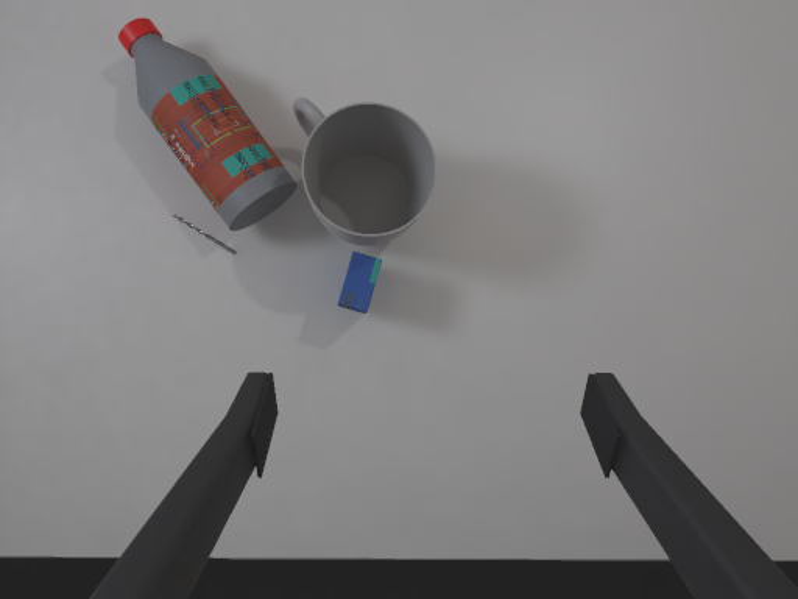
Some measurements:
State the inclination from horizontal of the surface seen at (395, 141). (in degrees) about 86 degrees
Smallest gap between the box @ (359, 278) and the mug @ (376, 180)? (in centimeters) about 0.6 cm
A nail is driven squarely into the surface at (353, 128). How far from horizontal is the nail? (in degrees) about 3 degrees
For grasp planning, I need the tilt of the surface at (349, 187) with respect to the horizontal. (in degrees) about 0 degrees
